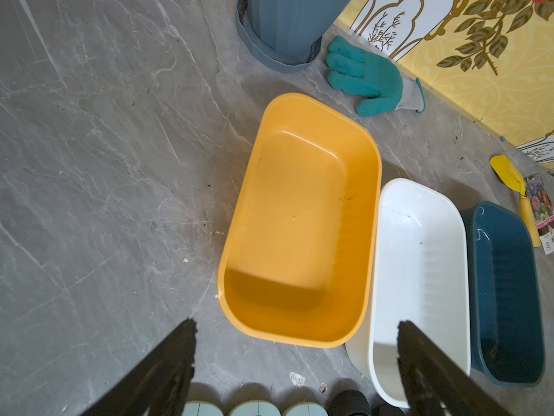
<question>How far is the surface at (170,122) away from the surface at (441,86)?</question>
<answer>55.7 cm</answer>
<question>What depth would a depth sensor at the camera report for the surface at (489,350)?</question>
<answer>37.4 cm</answer>
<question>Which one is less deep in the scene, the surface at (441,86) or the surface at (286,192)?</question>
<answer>the surface at (286,192)</answer>
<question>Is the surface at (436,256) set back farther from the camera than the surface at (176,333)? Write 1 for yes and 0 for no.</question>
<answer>1</answer>
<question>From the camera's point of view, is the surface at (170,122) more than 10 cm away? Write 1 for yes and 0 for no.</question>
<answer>1</answer>
